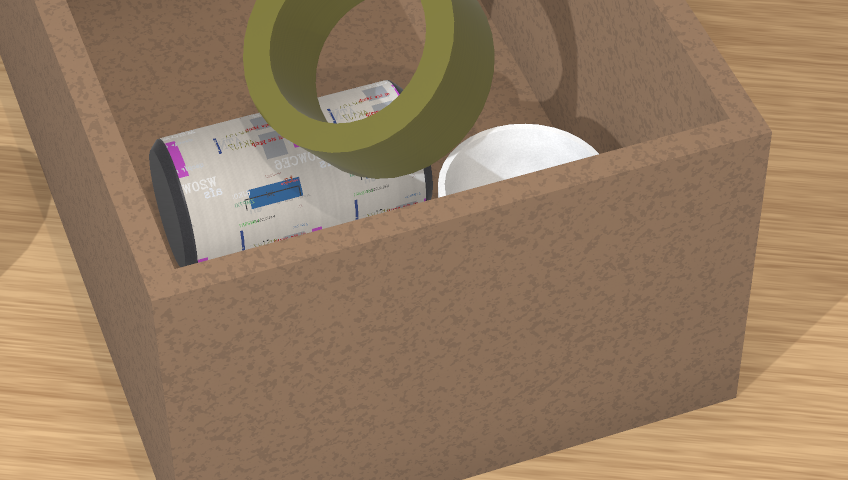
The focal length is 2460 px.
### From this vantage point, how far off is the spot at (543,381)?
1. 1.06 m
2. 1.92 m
1

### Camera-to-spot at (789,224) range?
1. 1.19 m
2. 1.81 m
1

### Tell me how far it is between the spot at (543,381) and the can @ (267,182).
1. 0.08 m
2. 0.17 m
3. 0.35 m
2

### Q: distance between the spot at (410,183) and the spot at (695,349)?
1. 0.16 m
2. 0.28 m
1

